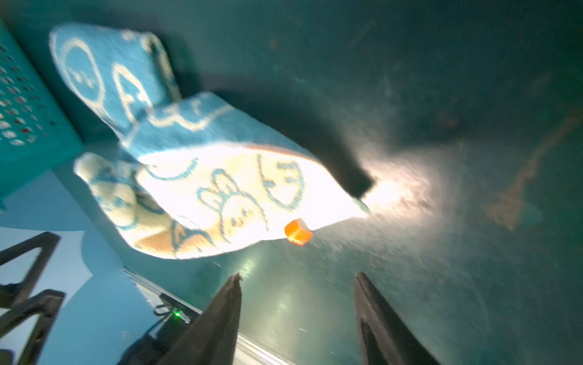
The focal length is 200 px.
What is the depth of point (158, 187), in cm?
16.4
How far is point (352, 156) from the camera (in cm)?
12.1
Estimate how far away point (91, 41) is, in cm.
14.5
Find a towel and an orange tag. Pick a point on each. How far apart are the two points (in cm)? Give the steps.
Towel: pixel (205, 186), depth ≈ 16.3 cm
Orange tag: pixel (298, 233), depth ≈ 15.5 cm
Gap across the image ≈ 8.1 cm
Depth gap = 16.3 - 15.5 = 0.8 cm
Distance = √(gap across the image² + depth gap²) = √(8.1² + 0.8²) = 8.1 cm
